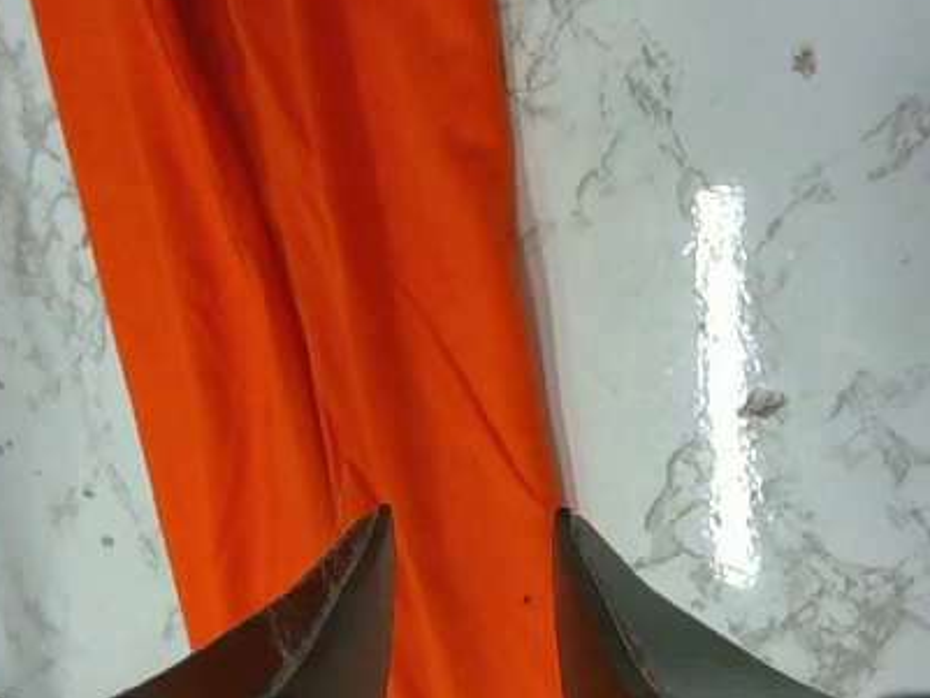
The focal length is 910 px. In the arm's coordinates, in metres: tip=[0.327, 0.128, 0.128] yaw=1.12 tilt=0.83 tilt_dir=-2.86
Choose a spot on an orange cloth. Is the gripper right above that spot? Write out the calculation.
Orange cloth: at (267, 24)
Where the gripper would land: (728, 391)
Offset right in the image ≈ -0.148 m
Offset up in the image ≈ 0.099 m
Image right, in the arm's axes = (cos(yaw), sin(yaw)) = (cos(1.12), sin(1.12)) = (0.436, 0.900)
Image up, in the arm's axes = (-sin(yaw), cos(yaw)) = (-0.900, 0.436)
Move = offset right × image right + offset up × image up = -0.148 × (0.436, 0.900) + 0.099 × (-0.900, 0.436) = (-0.154, -0.090) m
New position = tip + move = (0.327, 0.128) + (-0.154, -0.090) = (0.173, 0.038) m
Length of the move = √((-0.154)² + (-0.090)²) = 0.178 m
Lined up (within 0.02 m)? 0.178 ≥ 0.02, so no
